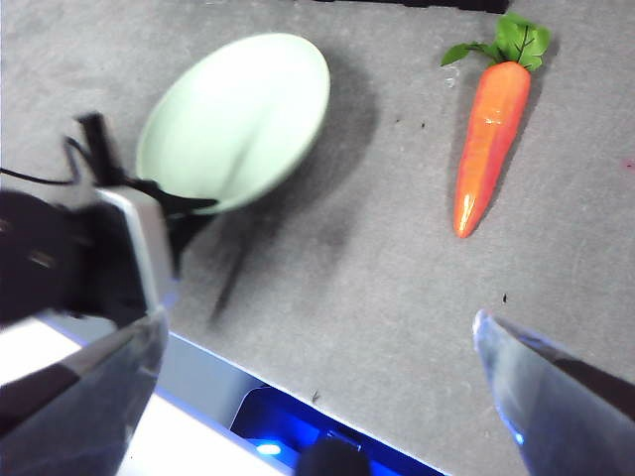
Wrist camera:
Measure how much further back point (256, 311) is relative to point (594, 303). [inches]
About 3.4 inches.
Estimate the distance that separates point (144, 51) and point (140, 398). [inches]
About 21.6 inches.
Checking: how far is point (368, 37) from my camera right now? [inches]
About 17.5 inches.
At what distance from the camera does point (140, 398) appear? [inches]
About 4.4 inches.
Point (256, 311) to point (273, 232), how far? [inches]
About 2.9 inches.
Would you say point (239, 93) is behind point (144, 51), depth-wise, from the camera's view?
No.
